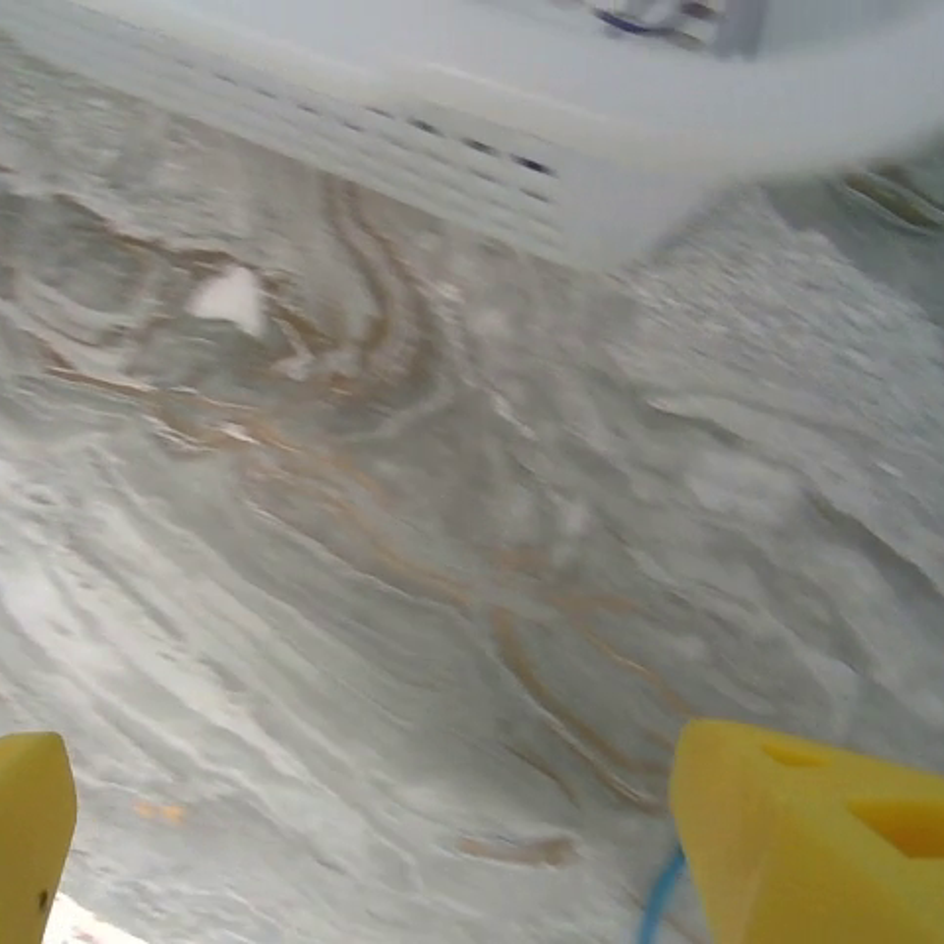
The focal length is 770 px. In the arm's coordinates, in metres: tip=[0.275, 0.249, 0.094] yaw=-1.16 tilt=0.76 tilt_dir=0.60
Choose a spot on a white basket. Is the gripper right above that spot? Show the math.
White basket: pixel (549, 136)
Spot straight below the gripper: (435, 740)
Error right in the picture ≈ 0.026 m
Error up in the picture ≈ 0.066 m
Picture right, in the arm's axes = (cos(yaw), sin(yaw)) = (cos(-1.16), sin(-1.16)) = (0.399, -0.917)
Picture up, in the arm's axes = (-sin(yaw), cos(yaw)) = (0.917, 0.399)
Move = error right * picture right + error up * picture up = 0.026 * (0.399, -0.917) + 0.066 * (0.917, 0.399) = (0.071, 0.002) m
Target = tip + move = (0.275, 0.249) + (0.071, 0.002) = (0.346, 0.251) m
Distance to move = sqrt(0.071^2 + 0.002^2) = 0.071 m
Lined up (within 0.02 m)? 0.071 >= 0.02, so no
